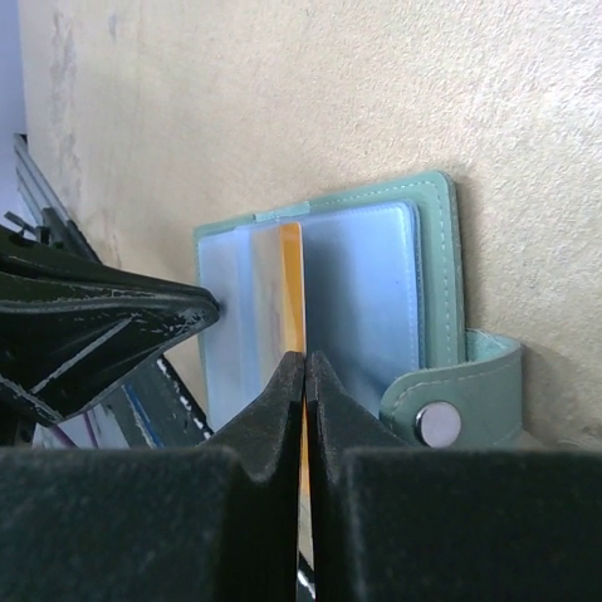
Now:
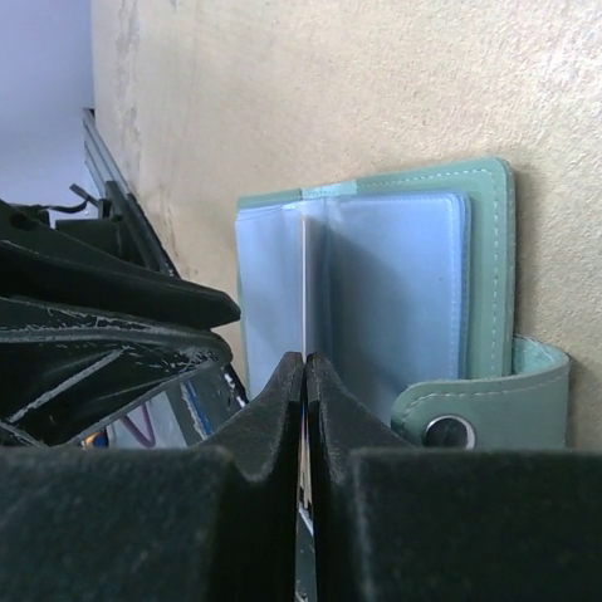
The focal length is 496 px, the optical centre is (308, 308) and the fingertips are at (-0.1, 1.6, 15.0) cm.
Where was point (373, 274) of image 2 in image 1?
[334, 281]
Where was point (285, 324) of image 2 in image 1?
[243, 343]
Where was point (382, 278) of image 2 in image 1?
[342, 284]
